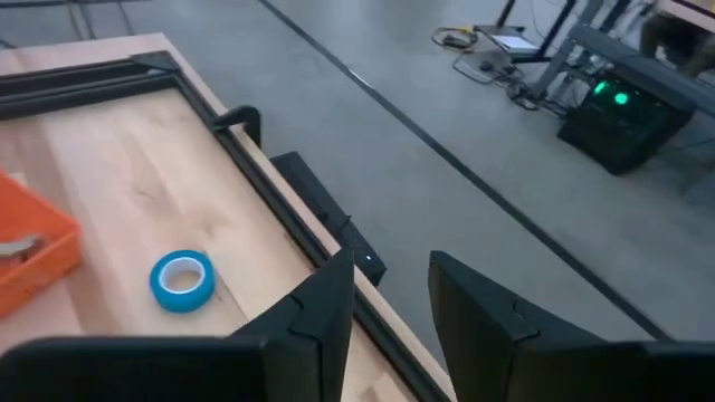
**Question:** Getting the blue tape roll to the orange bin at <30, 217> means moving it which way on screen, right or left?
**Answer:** left

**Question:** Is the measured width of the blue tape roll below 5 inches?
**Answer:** Yes.

